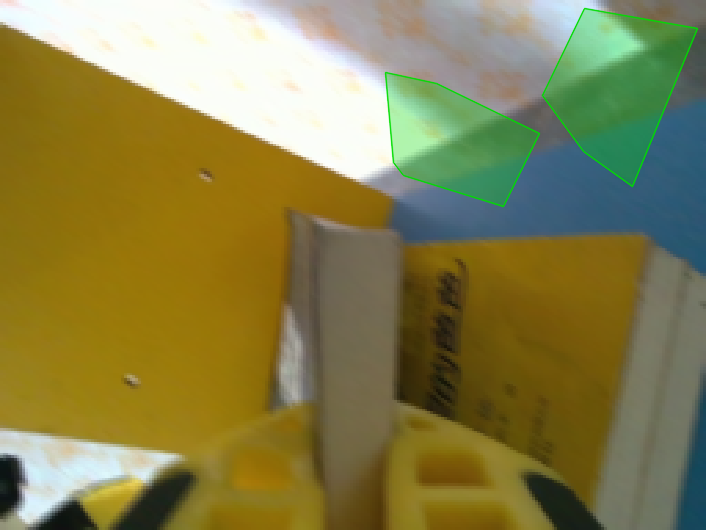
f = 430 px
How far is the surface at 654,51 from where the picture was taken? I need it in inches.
Roughly 13.0 in.
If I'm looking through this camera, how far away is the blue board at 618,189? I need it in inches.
Roughly 6.0 in.
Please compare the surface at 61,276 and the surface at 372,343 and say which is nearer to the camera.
The surface at 372,343.
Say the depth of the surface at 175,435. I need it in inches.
Roughly 9.9 in.
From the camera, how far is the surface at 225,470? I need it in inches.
Roughly 2.6 in.
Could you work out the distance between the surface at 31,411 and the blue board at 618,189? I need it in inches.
Roughly 11.5 in.
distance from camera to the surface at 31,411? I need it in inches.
Roughly 8.9 in.
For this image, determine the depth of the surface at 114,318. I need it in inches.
Roughly 9.5 in.
